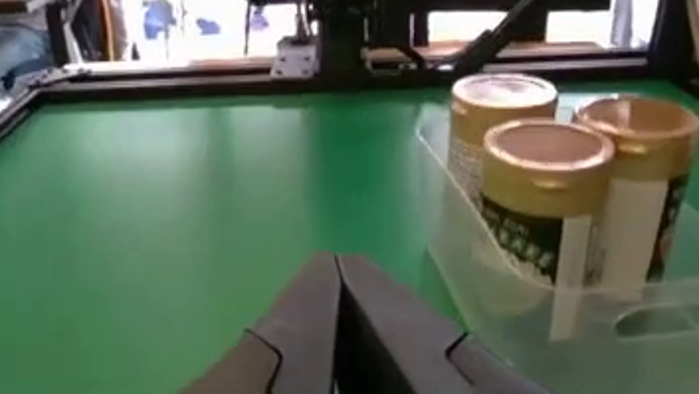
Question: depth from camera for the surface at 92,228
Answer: ~46.5 cm

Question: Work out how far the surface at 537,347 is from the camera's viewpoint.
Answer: ~29.4 cm

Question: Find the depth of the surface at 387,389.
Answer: ~7.4 cm

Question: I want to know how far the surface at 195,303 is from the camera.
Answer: ~38.8 cm

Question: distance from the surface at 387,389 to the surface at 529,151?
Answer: ~25.2 cm

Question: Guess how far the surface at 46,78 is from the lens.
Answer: ~74.3 cm

